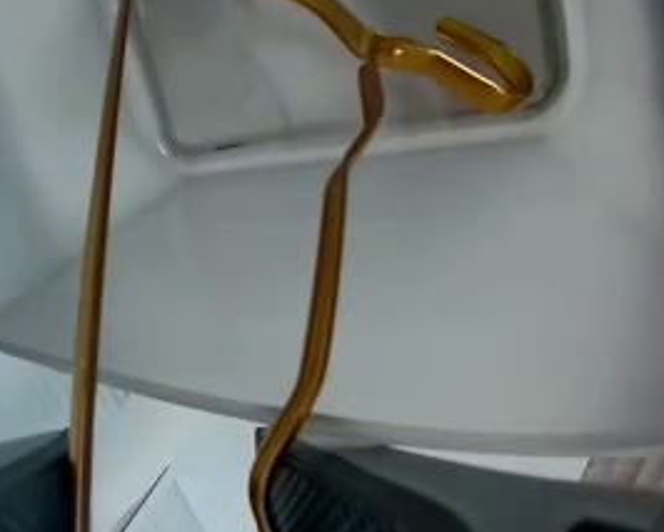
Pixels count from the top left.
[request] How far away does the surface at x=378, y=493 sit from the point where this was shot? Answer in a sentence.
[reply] The depth of the surface at x=378, y=493 is 2.6 in.
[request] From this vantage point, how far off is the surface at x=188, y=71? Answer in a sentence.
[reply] The distance between the lens and the surface at x=188, y=71 is 10.6 in.
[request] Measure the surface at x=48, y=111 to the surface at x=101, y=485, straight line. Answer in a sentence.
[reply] The segment joining the surface at x=48, y=111 and the surface at x=101, y=485 has a length of 21.9 in.
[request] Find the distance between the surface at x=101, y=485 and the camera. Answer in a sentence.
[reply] The surface at x=101, y=485 is at a depth of 18.1 in.
